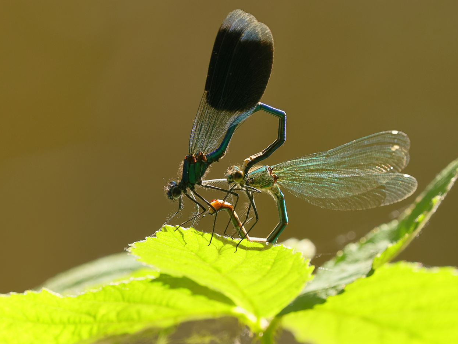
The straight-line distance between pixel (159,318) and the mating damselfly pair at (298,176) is 6.0 centimetres.
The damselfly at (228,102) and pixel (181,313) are 5.8 centimetres apart.
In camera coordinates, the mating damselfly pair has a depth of 14.2 centimetres.
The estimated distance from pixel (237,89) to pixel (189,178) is 2.3 centimetres.
